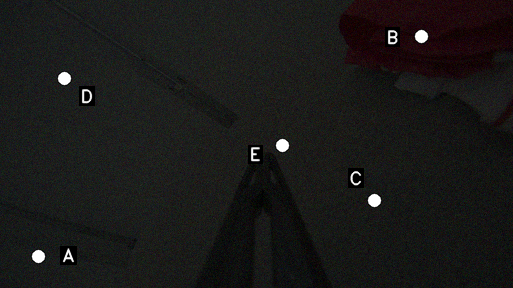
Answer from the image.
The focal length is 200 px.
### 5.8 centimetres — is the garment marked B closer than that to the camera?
No.

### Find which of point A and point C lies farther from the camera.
Point A.

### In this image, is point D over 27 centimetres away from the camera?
Yes.

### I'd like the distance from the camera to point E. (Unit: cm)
Approx. 25.0 centimetres.

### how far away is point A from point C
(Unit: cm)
Approx. 124.1 centimetres.

